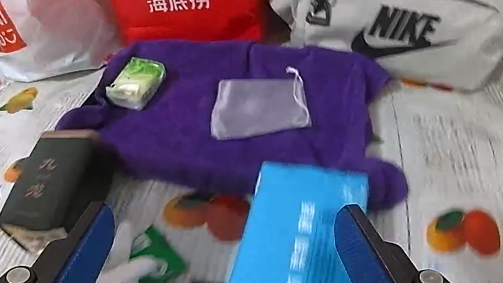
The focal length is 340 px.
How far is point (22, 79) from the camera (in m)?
0.542
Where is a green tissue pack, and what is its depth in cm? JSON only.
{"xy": [136, 82], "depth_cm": 43.4}
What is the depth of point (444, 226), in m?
0.254
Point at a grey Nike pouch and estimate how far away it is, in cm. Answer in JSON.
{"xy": [400, 7], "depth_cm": 36.0}
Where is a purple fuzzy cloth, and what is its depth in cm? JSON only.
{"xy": [172, 133], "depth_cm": 38.7}
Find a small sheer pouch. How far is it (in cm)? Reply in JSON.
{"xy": [256, 99], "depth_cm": 39.4}
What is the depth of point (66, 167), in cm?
28.9
